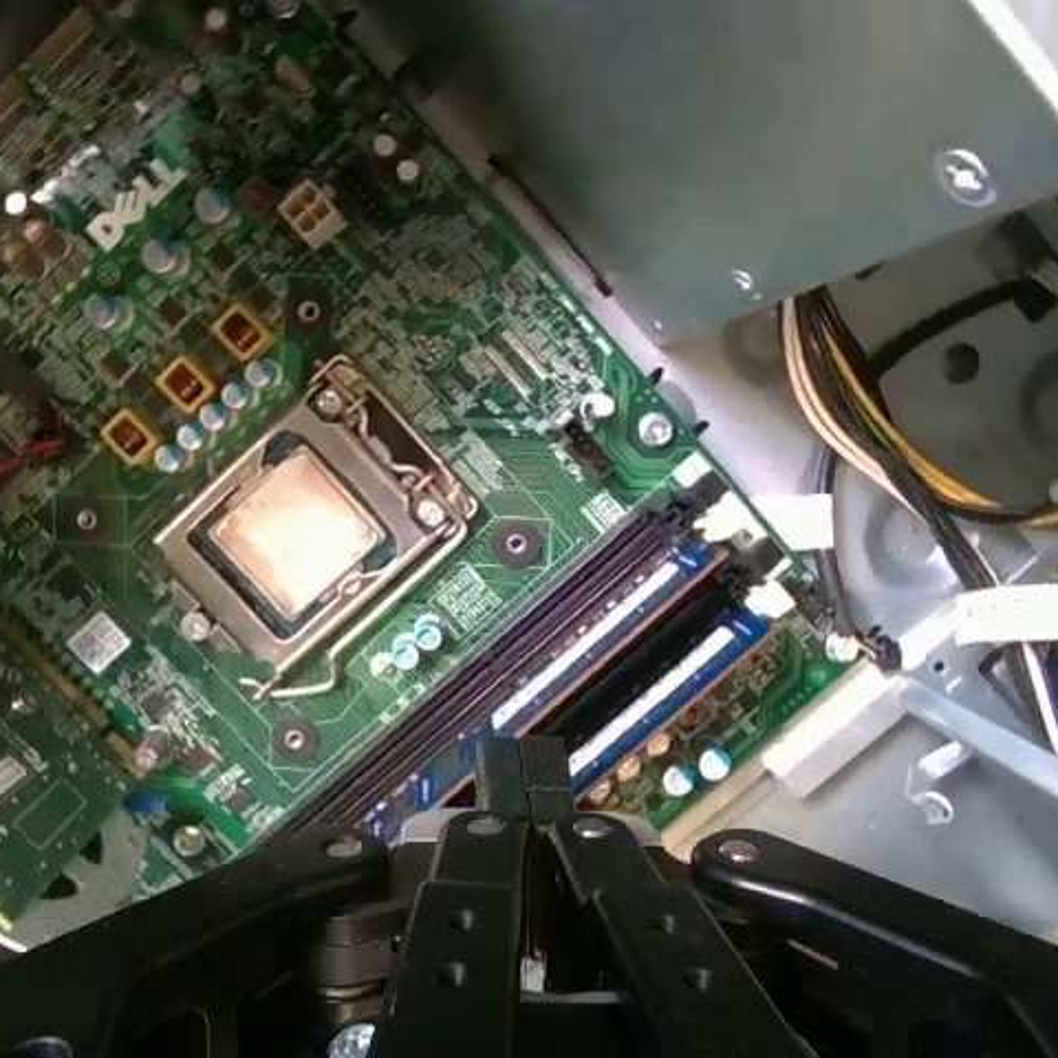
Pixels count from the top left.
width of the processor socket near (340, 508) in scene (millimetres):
68
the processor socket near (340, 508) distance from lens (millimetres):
208
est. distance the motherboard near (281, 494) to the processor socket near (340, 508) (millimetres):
14
